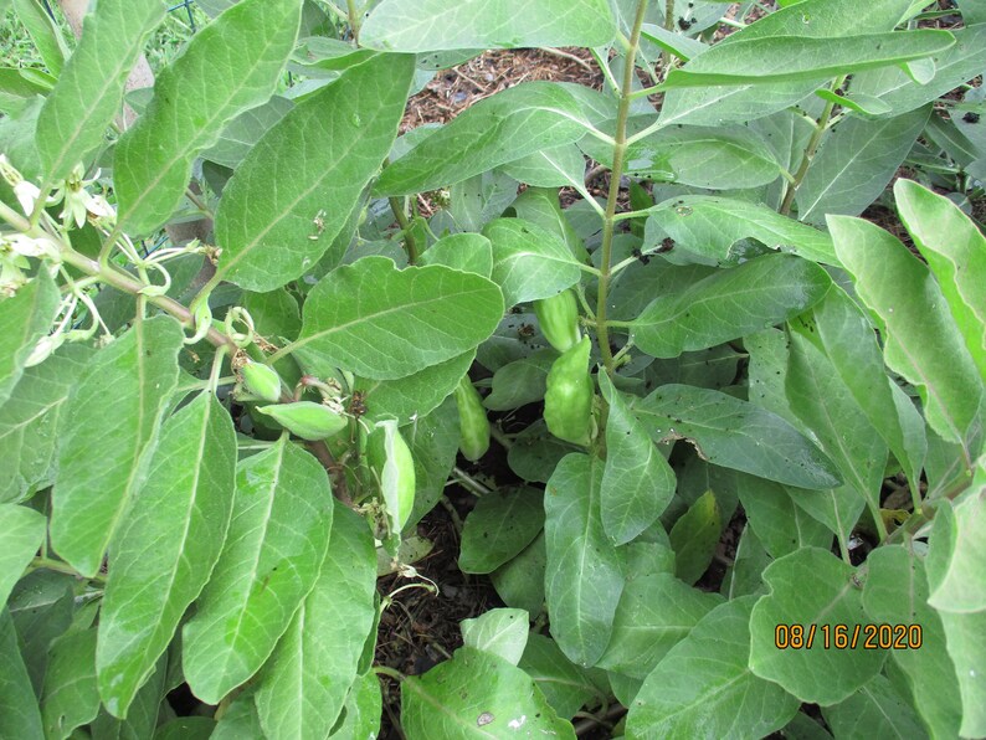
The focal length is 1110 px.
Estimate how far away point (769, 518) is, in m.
0.54
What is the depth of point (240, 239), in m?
0.46
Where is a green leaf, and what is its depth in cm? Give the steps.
Position in the image: (165, 546)
Edges: (111, 713), (215, 400)
Size in the image = sqrt((215 - 111)**2 + (713 - 400)**2) = 330 px
Real size ~ 12.6 cm
Distance from the camera = focal length * real size / size in the image = 1110 * 12.6 / 330 = 42.4 cm
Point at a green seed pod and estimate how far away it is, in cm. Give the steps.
Position in the image: (570, 395)
Edges: (568, 441), (583, 337)
Size in the image = sqrt((583 - 568)**2 + (441 - 337)**2) = 105 px
Real size ~ 5.0 cm
Distance from the camera = focal length * real size / size in the image = 1110 * 5.0 / 105 = 52.9 cm
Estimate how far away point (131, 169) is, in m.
0.44
